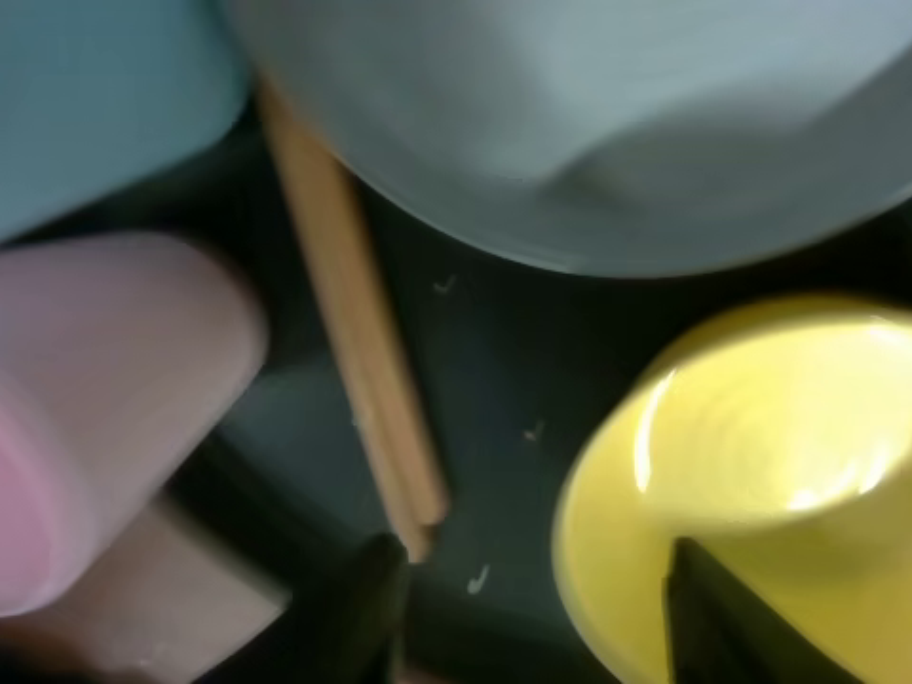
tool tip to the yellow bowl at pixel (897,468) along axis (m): 0.07
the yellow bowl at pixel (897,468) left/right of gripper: right
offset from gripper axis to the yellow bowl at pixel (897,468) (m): 0.10 right and 0.03 down
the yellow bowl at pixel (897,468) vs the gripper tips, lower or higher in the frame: higher
